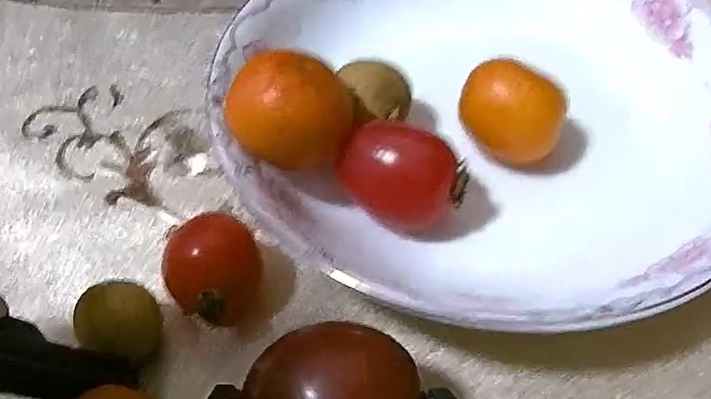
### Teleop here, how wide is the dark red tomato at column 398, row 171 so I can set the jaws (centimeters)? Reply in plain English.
The breadth of the dark red tomato at column 398, row 171 is about 3 cm.

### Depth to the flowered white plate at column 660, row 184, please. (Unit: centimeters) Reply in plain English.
The flowered white plate at column 660, row 184 sits 20 cm from the camera.

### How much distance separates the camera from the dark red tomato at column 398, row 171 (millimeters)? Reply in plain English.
The distance between the lens and the dark red tomato at column 398, row 171 is 181 mm.

